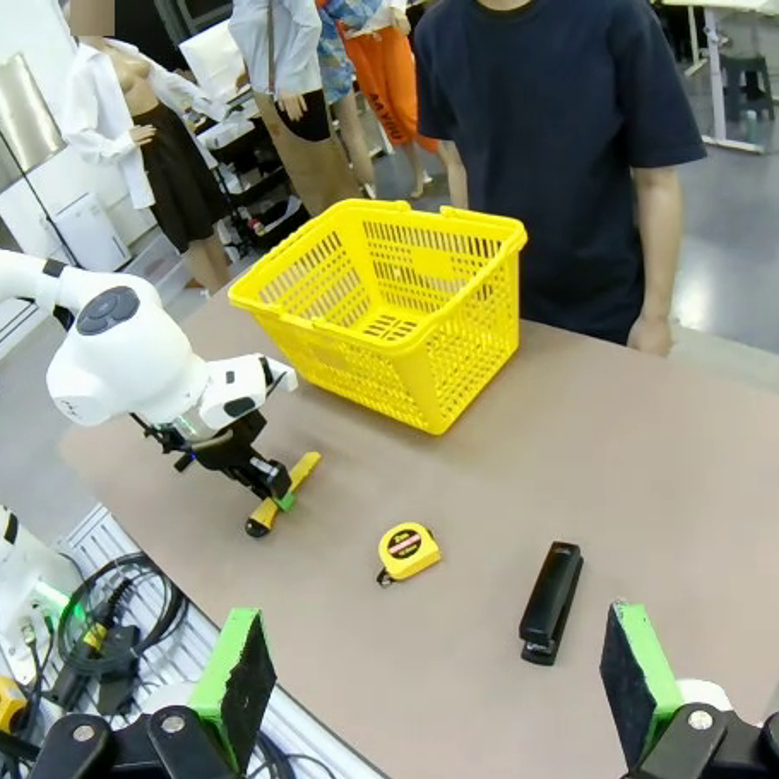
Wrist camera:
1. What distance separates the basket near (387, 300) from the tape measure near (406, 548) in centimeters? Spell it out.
Forty-seven centimetres
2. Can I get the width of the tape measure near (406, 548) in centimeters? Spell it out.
Six centimetres
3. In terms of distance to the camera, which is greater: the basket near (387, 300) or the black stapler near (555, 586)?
The basket
